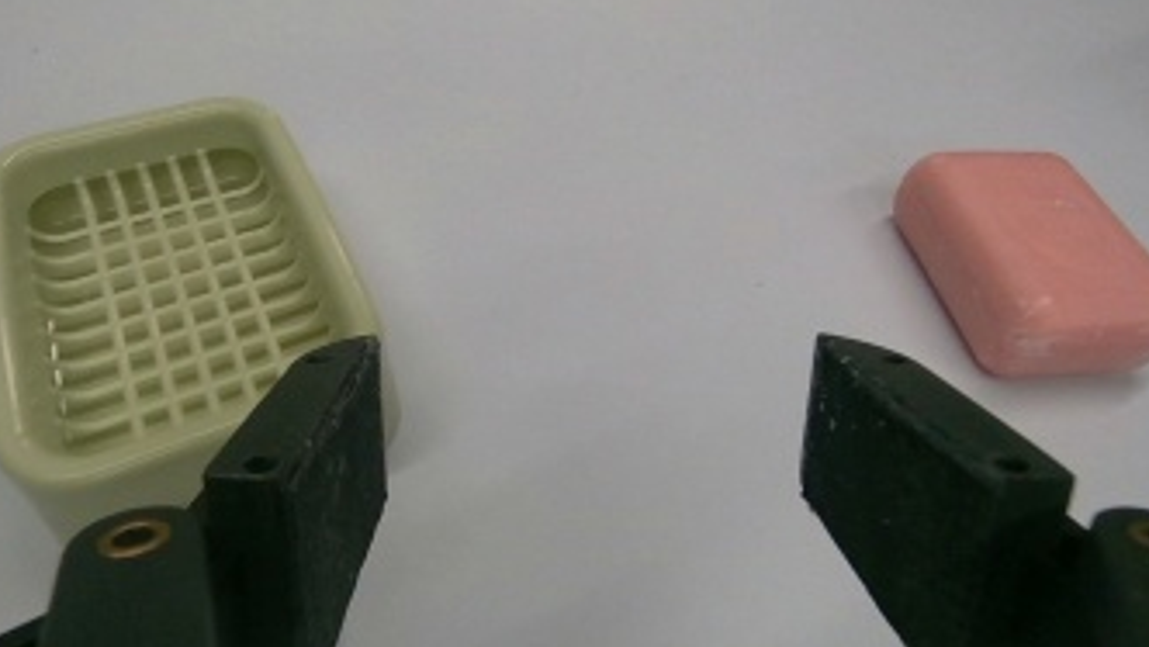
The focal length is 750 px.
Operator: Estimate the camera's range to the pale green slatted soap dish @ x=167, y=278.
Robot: Approx. 208mm
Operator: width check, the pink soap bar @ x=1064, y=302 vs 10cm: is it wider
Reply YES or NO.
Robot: NO
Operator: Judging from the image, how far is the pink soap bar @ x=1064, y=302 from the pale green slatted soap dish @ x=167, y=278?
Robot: Approx. 245mm
